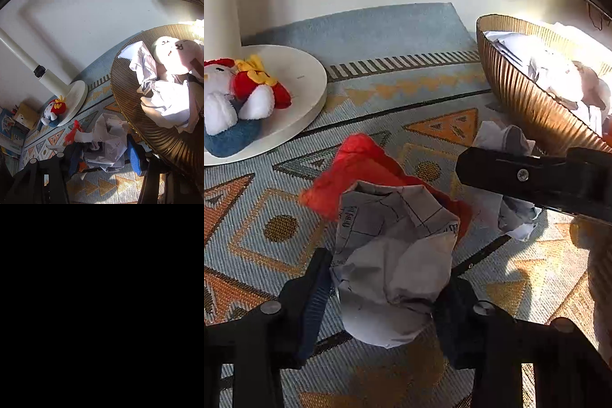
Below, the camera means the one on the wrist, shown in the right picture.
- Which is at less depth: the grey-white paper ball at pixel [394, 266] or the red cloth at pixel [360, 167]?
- The grey-white paper ball.
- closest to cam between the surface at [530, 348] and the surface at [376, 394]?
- The surface at [530, 348].
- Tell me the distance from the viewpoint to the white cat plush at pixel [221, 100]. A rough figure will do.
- Approximately 10 cm.
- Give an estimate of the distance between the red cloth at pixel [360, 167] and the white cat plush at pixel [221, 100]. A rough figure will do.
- Approximately 8 cm.
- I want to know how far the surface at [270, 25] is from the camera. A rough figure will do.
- Approximately 23 cm.
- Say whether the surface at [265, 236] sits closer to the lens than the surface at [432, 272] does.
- No.
